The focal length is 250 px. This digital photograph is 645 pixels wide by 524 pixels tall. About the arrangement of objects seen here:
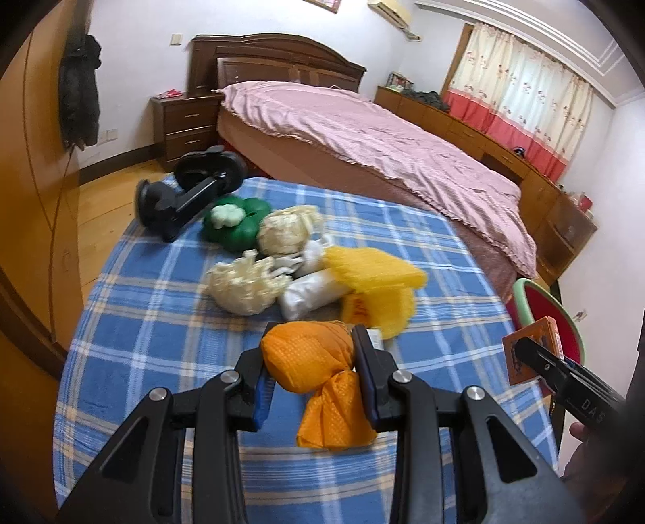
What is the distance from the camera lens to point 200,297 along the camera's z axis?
22.1 centimetres

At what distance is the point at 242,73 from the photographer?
1.411m

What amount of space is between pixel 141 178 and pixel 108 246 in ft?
2.225

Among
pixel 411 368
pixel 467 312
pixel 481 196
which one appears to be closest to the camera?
pixel 411 368

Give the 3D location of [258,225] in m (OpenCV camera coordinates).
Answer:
(-0.071, -0.047, 0.277)

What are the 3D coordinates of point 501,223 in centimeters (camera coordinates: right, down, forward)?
(65.0, -15.5, 70.4)

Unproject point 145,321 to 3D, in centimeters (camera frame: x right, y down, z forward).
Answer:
(-16.1, 5.0, 18.4)

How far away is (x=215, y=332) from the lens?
0.200 metres

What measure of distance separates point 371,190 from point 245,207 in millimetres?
710

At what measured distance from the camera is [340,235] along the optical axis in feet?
1.123

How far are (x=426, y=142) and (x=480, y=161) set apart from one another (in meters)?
1.473

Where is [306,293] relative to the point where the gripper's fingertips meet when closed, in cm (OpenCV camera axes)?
(-1.2, -1.1, 9.3)

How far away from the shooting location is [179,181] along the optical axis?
312mm

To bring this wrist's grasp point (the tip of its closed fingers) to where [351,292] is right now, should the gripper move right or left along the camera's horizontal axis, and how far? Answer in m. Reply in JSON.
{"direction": "right", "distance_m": 0.030}

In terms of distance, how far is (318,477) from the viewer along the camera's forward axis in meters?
0.133

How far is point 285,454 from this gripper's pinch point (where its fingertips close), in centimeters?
10.7

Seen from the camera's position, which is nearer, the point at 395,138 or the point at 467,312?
the point at 467,312

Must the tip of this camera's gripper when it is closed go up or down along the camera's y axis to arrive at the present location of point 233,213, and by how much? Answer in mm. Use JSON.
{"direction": "up", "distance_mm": 94}

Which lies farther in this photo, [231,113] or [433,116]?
[433,116]

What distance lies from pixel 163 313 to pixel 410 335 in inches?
9.90

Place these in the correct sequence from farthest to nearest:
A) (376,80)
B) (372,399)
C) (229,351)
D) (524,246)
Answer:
(376,80) > (524,246) > (229,351) > (372,399)

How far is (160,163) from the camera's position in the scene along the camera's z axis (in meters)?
1.402

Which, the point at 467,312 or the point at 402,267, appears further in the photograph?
the point at 467,312

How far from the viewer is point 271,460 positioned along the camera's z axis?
0.450ft

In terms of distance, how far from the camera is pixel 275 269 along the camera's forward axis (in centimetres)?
23.8

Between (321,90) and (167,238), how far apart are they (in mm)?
2114

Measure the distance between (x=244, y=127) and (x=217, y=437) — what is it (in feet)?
4.977
